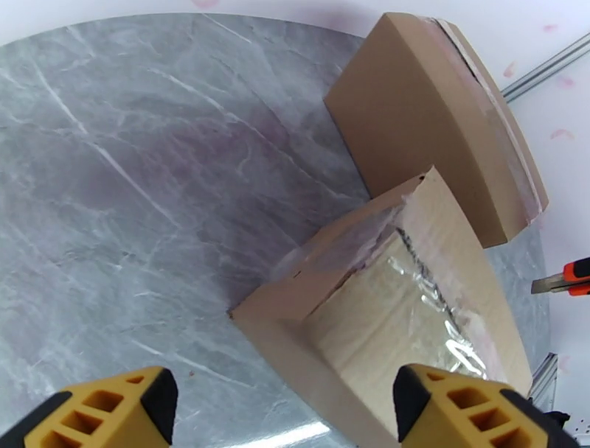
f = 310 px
| left-right and up-down from the gripper's centerline to the taped cardboard box at pixel (414, 103) (m; use signs: + is right and down) | [+0.112, -0.073] |
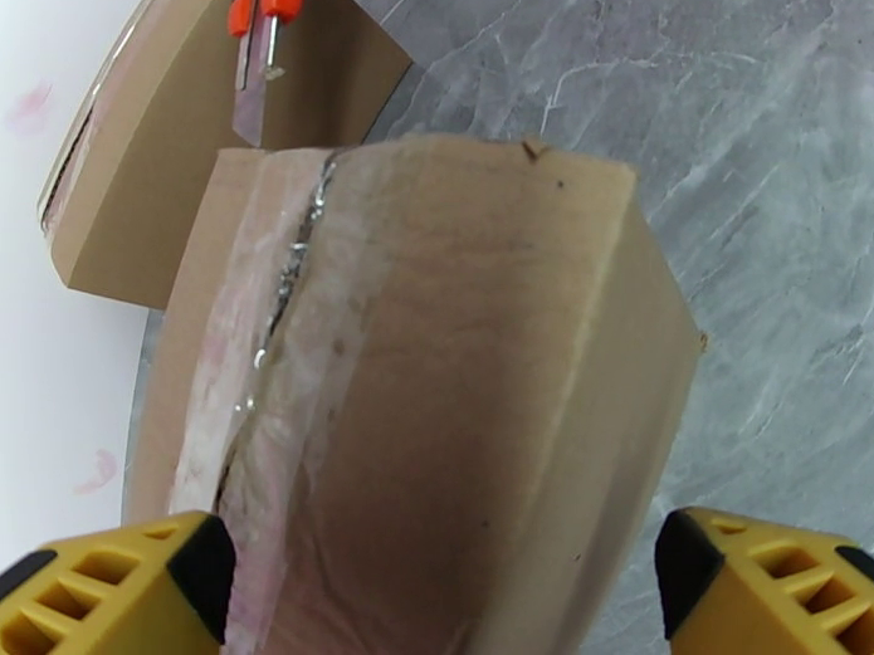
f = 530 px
| left-right and up-down from the gripper's centerline to the cardboard box at pixel (133, 167) (m; positive means right and down) | [-0.172, -0.028] |
